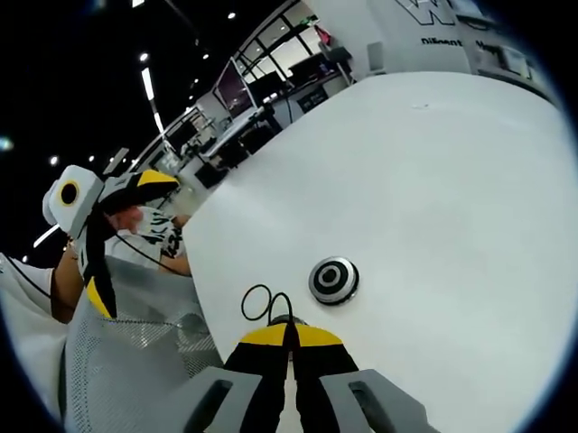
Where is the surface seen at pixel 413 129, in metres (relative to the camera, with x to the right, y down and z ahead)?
(0.215, -0.179, 0.254)

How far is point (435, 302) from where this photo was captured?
0.363 ft

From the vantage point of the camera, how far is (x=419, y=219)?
162 mm

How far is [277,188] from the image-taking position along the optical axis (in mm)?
345

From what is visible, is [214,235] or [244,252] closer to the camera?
[244,252]

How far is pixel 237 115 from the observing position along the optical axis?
70.6 cm

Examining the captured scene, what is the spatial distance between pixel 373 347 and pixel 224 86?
3.064 ft

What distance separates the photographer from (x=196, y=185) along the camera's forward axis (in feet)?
10.341

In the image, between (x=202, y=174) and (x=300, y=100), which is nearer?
(x=300, y=100)

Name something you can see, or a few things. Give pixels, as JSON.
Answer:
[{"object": "loose ring", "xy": [256, 301]}]

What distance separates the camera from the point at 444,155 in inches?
7.31

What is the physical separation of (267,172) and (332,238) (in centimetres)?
27.3

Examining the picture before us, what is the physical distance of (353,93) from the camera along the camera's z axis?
22.51 inches

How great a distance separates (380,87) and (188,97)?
4.597m

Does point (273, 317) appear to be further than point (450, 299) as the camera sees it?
Yes

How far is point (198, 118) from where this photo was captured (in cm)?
354.9

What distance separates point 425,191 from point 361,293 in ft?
0.446

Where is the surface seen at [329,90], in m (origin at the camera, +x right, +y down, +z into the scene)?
(0.412, -1.538, 1.669)
